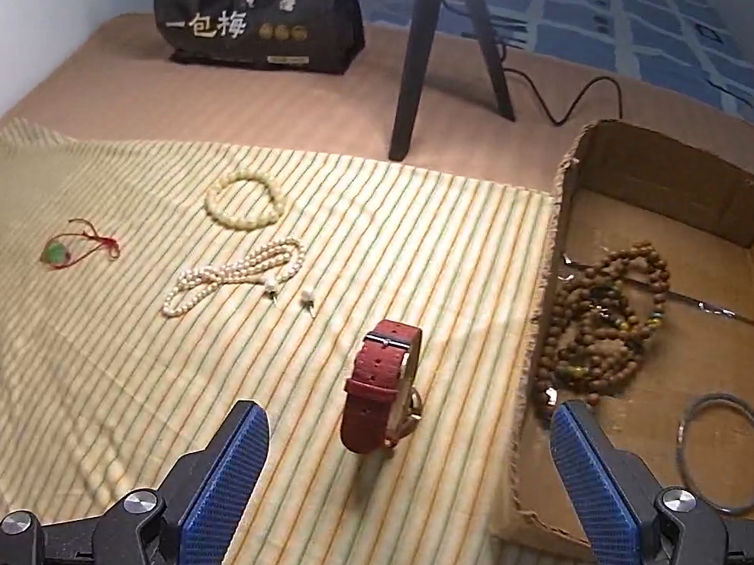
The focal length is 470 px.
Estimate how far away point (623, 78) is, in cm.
45.0
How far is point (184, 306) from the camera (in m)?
0.253
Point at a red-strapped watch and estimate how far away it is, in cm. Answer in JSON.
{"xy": [382, 410], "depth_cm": 17.6}
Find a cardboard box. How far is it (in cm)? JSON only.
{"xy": [730, 239], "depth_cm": 29.1}
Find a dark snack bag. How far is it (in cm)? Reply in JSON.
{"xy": [256, 1], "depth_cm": 38.4}
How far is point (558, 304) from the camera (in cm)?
24.4
